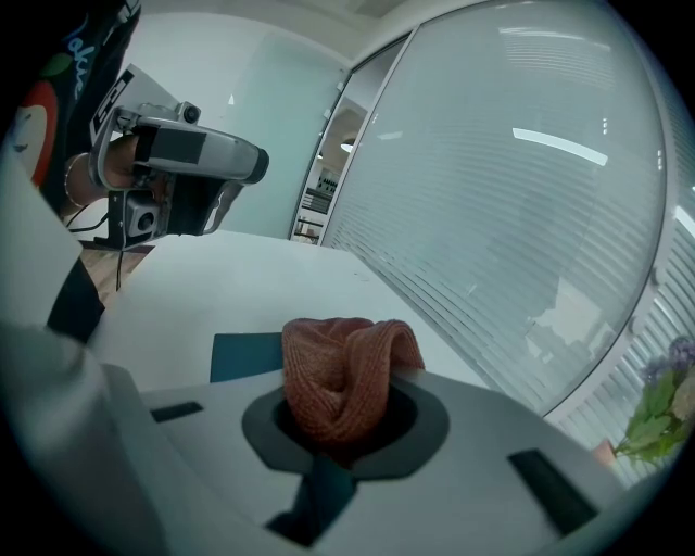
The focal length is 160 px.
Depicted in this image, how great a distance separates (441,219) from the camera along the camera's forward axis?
1.302ft

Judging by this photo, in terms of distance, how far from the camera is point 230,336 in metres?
0.110

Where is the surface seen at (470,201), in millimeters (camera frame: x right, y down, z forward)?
(297, -183, 328)

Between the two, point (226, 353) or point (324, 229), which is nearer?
point (226, 353)

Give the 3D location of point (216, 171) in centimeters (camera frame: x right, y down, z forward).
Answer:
(-8.2, -6.5, 7.4)

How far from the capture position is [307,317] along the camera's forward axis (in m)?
0.267

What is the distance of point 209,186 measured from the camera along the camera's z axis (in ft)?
0.317

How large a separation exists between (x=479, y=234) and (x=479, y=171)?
16.6 centimetres

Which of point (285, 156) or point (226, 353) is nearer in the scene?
point (226, 353)

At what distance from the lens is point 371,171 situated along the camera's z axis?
2.115 feet

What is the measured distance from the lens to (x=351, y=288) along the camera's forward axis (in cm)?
42.2

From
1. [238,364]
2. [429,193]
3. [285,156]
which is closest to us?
[238,364]

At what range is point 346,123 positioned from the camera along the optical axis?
2345 mm

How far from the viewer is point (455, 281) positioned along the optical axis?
1.184 feet

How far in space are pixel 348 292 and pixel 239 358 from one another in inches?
12.02

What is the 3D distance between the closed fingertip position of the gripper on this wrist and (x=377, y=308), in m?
0.282

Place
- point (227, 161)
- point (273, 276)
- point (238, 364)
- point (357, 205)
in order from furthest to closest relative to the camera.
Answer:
point (357, 205) → point (273, 276) → point (238, 364) → point (227, 161)

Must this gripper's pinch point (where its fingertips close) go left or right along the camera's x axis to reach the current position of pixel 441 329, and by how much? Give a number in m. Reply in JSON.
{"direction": "right", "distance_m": 0.243}

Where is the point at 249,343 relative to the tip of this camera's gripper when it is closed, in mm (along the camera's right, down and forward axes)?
(-72, 1, 6)

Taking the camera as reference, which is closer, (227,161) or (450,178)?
(227,161)

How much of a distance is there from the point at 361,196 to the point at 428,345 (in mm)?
651

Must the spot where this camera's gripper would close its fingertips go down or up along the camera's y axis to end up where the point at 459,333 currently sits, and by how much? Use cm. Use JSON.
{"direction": "down", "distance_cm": 8.6}

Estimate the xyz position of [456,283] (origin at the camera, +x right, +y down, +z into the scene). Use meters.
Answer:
(0.260, 0.019, 0.357)

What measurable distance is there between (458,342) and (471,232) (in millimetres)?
264

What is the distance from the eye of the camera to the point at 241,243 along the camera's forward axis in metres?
0.394

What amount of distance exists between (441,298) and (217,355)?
1.457 feet

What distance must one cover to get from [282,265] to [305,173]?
4.947 feet
